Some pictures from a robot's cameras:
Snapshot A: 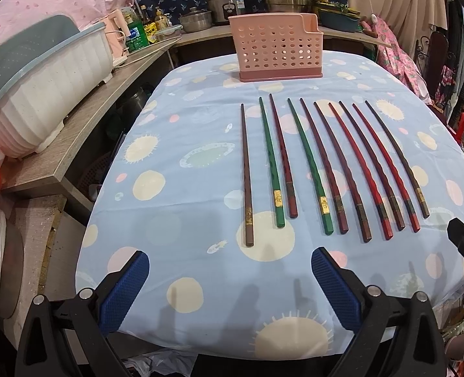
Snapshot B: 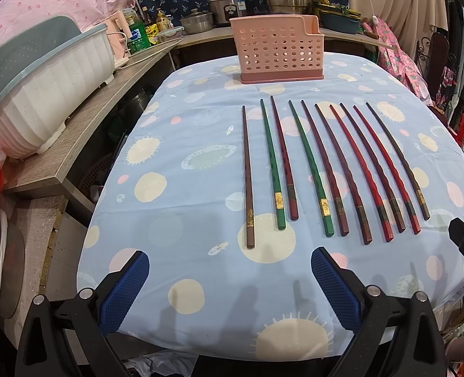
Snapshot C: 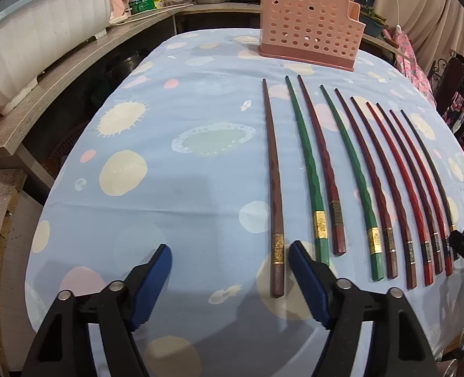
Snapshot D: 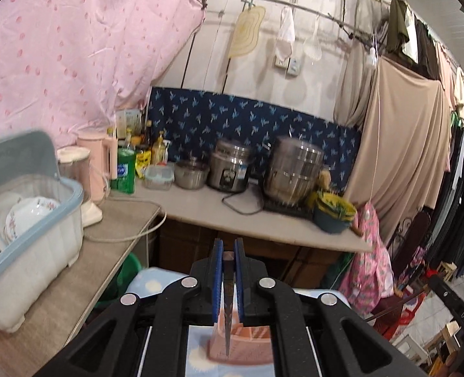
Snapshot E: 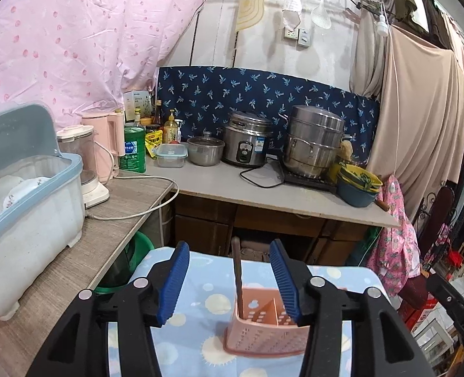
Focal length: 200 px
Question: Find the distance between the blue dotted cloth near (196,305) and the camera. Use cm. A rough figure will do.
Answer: 35 centimeters

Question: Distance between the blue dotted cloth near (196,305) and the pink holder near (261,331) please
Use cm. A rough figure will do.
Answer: 18 centimeters

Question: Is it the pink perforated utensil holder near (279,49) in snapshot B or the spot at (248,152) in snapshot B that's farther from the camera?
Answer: the pink perforated utensil holder near (279,49) in snapshot B

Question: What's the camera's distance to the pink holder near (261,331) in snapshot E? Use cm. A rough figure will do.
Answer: 22 centimeters

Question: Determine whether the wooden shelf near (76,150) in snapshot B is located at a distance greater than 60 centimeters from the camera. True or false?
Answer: false

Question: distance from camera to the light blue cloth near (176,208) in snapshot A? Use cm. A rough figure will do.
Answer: 22 centimeters

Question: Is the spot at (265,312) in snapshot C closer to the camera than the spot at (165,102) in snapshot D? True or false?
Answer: true

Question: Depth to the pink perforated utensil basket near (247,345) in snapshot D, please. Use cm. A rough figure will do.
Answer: 27 centimeters

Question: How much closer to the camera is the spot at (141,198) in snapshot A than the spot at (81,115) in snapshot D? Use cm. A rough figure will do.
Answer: 34 centimeters

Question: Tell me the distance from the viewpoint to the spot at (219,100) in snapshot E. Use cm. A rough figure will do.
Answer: 113 centimeters

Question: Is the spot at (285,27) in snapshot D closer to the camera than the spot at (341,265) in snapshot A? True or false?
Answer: false

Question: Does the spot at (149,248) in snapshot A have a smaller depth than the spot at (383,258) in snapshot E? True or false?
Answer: true

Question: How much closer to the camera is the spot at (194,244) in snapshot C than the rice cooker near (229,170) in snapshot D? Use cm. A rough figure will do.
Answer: 89 centimeters

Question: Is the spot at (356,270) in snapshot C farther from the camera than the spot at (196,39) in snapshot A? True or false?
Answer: false

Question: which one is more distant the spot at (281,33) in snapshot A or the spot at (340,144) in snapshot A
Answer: the spot at (281,33) in snapshot A

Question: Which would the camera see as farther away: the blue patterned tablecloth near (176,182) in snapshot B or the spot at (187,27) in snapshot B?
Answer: the spot at (187,27) in snapshot B

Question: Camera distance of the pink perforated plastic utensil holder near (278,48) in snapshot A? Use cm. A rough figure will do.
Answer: 31 centimeters

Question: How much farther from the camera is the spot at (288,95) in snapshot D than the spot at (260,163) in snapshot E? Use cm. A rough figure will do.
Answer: 19 centimeters

